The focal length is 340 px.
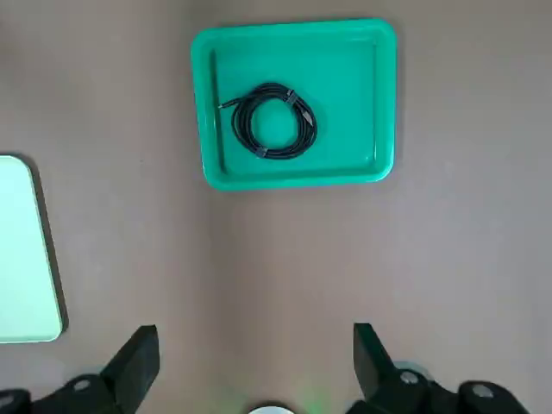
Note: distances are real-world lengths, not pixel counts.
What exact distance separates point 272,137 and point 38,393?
0.751 m

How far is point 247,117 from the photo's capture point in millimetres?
578

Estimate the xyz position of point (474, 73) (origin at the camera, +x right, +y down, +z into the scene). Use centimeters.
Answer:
(34.0, -23.2, 56.9)

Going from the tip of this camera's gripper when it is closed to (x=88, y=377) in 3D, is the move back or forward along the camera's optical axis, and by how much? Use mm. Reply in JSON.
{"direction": "back", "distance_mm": 55}

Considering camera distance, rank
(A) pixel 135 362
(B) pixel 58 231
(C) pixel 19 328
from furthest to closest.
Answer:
(C) pixel 19 328 → (B) pixel 58 231 → (A) pixel 135 362

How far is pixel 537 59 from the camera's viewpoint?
56.3 centimetres

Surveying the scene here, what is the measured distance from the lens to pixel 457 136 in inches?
23.40

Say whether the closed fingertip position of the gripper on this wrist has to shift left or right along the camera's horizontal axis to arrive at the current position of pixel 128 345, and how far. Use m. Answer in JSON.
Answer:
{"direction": "left", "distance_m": 0.046}

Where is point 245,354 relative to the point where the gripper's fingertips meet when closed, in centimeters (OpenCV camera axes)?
(-5.8, 25.4, 54.5)

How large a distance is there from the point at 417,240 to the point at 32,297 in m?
0.775

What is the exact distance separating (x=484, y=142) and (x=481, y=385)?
24.38 inches

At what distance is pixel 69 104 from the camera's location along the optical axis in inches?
22.96

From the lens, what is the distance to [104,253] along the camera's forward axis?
2.130 ft

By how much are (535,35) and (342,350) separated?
67.1cm

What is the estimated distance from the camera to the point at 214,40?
0.534 meters

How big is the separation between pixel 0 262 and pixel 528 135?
3.360 feet

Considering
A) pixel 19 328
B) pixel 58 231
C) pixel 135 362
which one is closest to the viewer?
pixel 135 362

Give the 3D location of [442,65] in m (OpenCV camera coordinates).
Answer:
(0.283, -0.245, 0.566)

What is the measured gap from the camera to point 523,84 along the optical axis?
0.572 metres

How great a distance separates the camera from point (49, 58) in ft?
1.855

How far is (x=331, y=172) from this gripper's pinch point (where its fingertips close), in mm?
474

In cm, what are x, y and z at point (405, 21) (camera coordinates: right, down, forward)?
(21.4, -31.0, 55.0)

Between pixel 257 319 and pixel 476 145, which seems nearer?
pixel 476 145

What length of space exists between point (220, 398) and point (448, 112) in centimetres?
73.9

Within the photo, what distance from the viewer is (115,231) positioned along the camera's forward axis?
0.638 meters

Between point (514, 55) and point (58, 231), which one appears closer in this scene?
point (514, 55)
